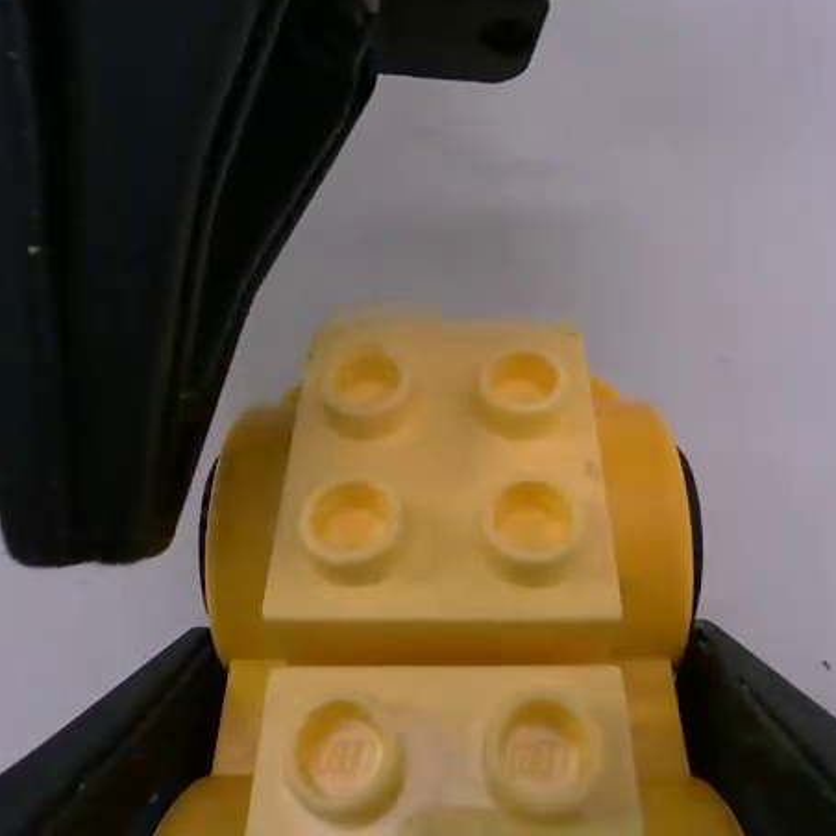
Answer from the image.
how far to the yellow assembly at (x=439, y=577) from gripper tips in each direction
Options: 0.1 centimetres left / 2.8 centimetres up / 1.6 centimetres back | 0.1 centimetres left / 2.8 centimetres down / 1.6 centimetres back
Answer:
0.1 centimetres left / 2.8 centimetres up / 1.6 centimetres back
